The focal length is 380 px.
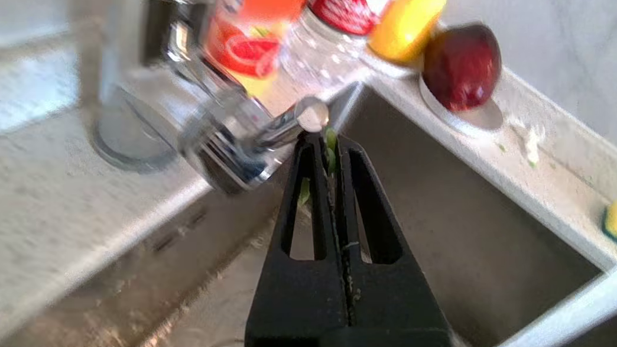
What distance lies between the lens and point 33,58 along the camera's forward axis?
0.20m

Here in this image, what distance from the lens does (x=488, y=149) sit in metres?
0.43

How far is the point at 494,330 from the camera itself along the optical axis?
0.52 metres

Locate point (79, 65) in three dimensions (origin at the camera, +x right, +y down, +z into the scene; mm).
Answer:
(-138, -65, 221)

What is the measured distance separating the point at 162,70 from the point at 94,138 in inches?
3.23

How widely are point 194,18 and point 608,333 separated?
53.0 centimetres

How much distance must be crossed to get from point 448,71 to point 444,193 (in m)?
0.14

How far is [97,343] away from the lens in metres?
0.27

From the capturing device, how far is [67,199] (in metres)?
0.20

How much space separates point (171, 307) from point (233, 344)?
0.271 ft

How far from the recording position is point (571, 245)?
0.41m

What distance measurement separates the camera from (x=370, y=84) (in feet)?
1.44

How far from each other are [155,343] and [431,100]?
1.270ft

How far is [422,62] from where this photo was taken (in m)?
0.45

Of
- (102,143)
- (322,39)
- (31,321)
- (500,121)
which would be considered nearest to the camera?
(31,321)

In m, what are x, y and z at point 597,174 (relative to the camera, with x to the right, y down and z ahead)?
(0.344, 0.001, 0.463)

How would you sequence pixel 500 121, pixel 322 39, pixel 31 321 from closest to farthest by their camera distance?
pixel 31 321 → pixel 322 39 → pixel 500 121

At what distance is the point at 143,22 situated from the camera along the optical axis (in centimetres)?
16.7

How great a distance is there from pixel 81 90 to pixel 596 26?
0.50 m

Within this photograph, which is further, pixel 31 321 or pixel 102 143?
pixel 102 143

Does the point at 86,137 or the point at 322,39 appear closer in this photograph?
the point at 86,137

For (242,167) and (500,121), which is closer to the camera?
(242,167)

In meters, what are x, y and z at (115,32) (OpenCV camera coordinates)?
(-0.090, -0.066, 0.172)
